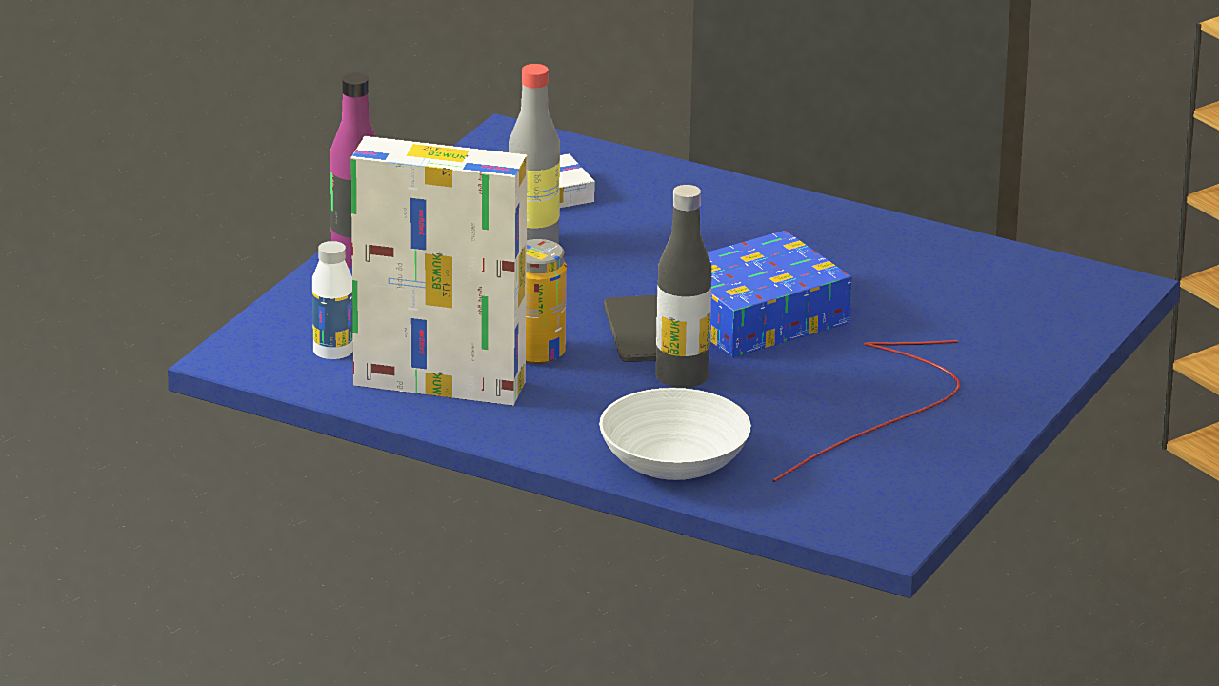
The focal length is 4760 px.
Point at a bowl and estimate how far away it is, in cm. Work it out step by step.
Position in the image: (674, 432)
Opposite edges: (602, 433), (749, 433)
Apparent size = 749 - 602 = 147 px
Physical size ≈ 15.9 cm
Distance = focal length × physical size / apparent size = 4760 × 15.9 / 147 = 514.9 cm
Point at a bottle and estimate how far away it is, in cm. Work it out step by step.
Position in the image: (332, 303)
Opposite edges: (332, 241), (332, 358)
Apparent size = 358 - 241 = 117 px
Physical size ≈ 13.7 cm
Distance = focal length × physical size / apparent size = 4760 × 13.7 / 117 = 557.4 cm
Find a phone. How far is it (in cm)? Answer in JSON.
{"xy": [633, 326], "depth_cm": 542.9}
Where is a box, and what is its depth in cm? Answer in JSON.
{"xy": [773, 293], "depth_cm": 539.1}
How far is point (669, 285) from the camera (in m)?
5.27
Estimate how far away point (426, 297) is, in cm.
523.9
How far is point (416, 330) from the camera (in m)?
5.26
